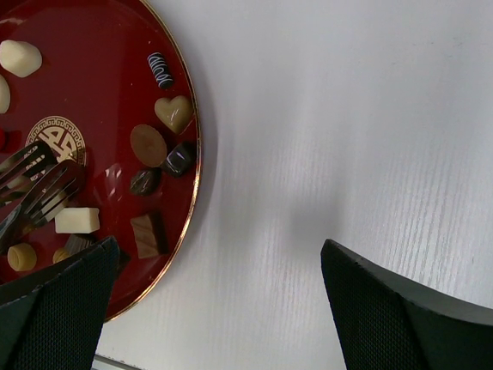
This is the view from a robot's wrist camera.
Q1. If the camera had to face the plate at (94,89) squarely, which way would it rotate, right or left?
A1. left

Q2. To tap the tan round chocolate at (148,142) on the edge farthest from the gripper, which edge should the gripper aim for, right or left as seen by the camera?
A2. left

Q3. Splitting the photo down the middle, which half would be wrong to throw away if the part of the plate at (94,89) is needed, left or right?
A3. left

